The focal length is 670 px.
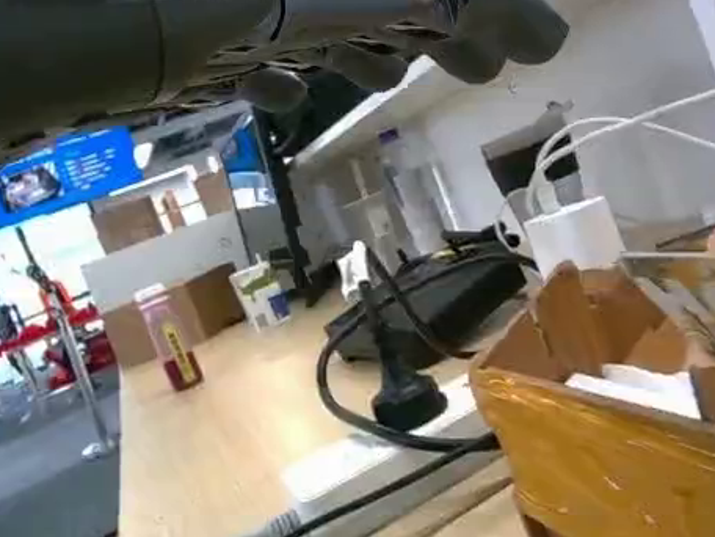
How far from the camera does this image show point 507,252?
583 mm

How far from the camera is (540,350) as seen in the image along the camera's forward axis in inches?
9.53

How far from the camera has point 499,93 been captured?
83.9 cm

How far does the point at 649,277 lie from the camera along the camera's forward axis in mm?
105

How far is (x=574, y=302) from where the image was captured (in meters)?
0.24

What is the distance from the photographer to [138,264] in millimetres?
1495
